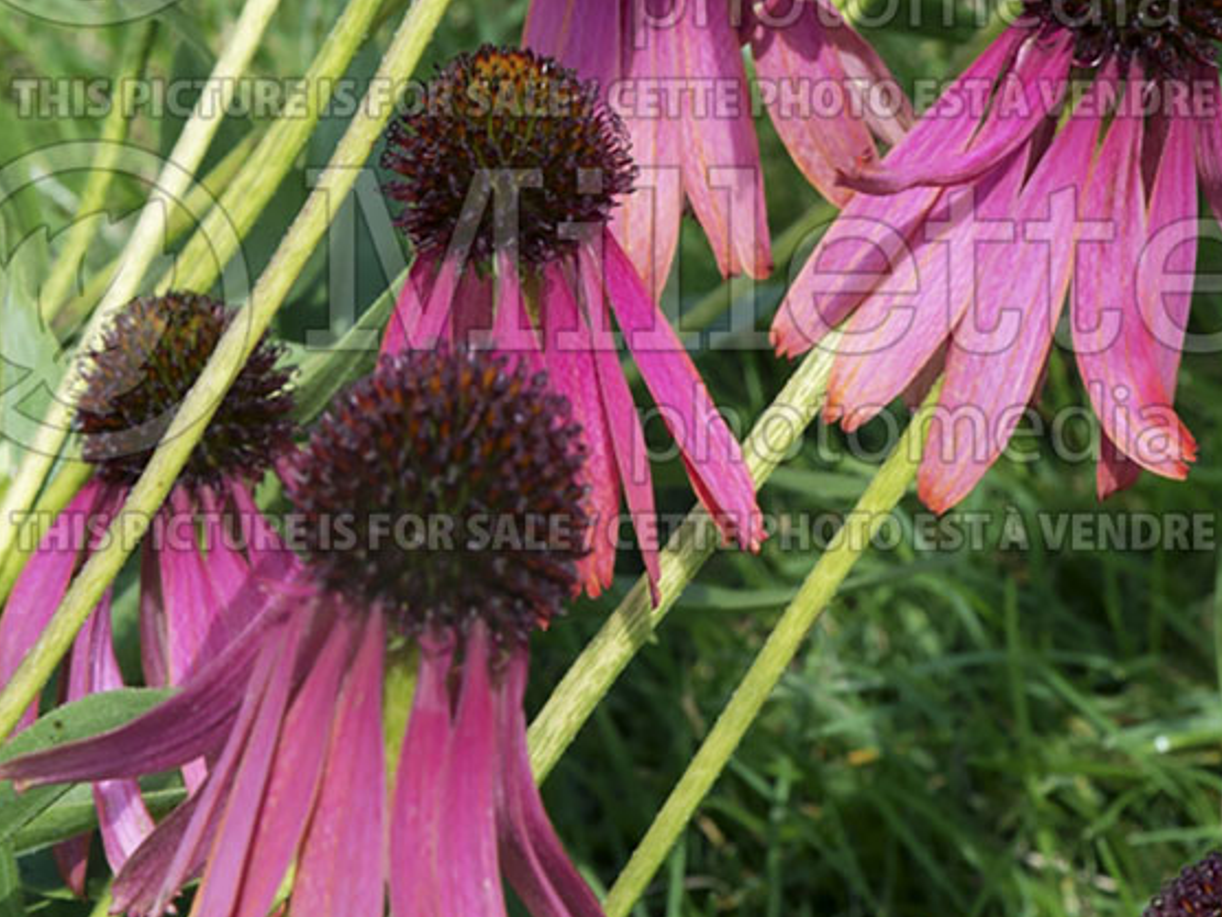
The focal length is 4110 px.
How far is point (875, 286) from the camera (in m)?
0.510
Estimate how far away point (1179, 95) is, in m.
0.512
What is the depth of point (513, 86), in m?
0.498
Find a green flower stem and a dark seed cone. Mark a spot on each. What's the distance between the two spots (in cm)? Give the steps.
Green flower stem: at (146, 482), depth ≈ 48.1 cm
Dark seed cone: at (447, 495), depth ≈ 44.4 cm
Difference across the image ≈ 3.7 cm
Depth difference = 48.1 − 44.4 = 3.7 cm
Total distance = √(difference across the image² + depth difference²) = √(3.7² + 3.7²) = 5.2 cm
